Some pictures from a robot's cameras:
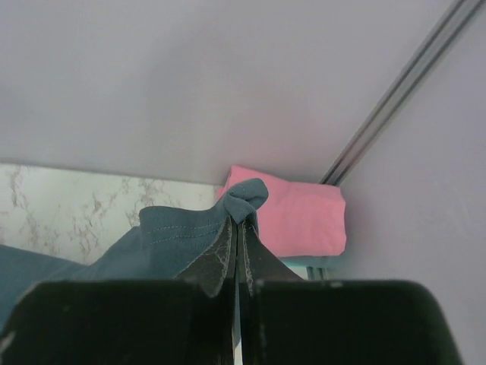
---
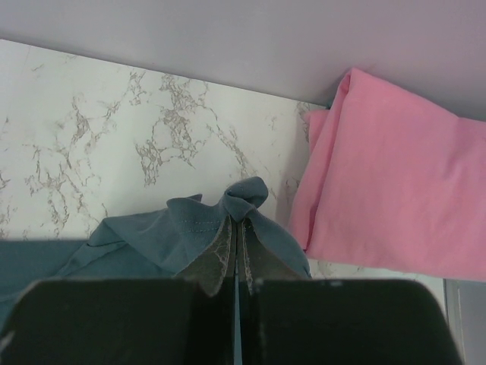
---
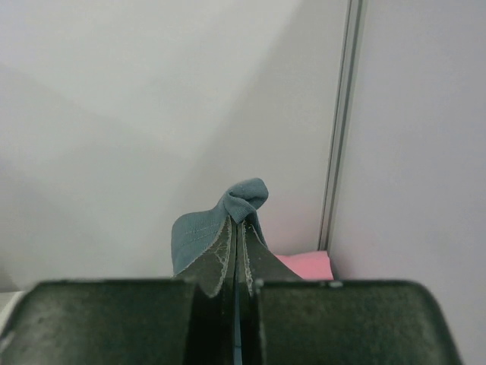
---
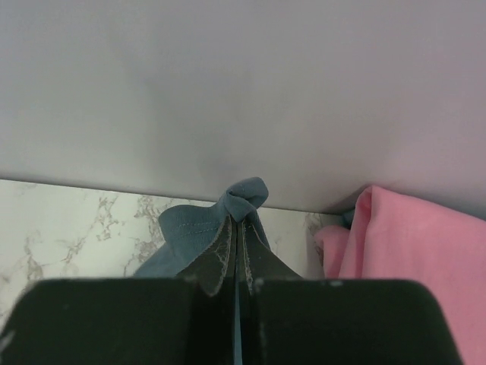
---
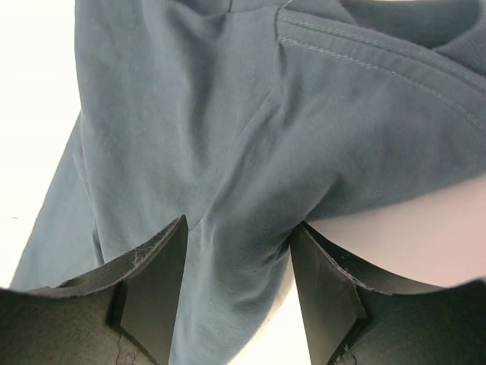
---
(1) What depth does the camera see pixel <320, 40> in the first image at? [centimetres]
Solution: It's roughly 44.1 centimetres from the lens.
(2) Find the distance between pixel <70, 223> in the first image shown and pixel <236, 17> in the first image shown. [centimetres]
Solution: Around 47.9 centimetres, point to point.
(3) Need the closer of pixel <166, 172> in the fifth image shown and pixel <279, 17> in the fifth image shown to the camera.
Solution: Pixel <279, 17> in the fifth image shown sits closer.
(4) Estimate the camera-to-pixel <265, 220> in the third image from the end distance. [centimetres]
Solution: It's 84.2 centimetres away.
